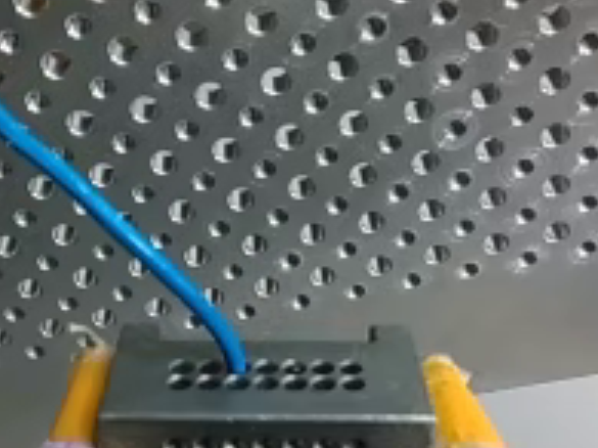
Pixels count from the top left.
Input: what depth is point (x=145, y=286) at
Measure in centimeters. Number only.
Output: 32.0
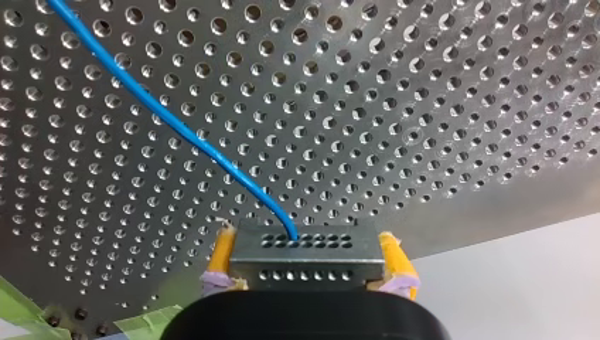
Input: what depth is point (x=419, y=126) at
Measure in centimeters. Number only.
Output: 28.3
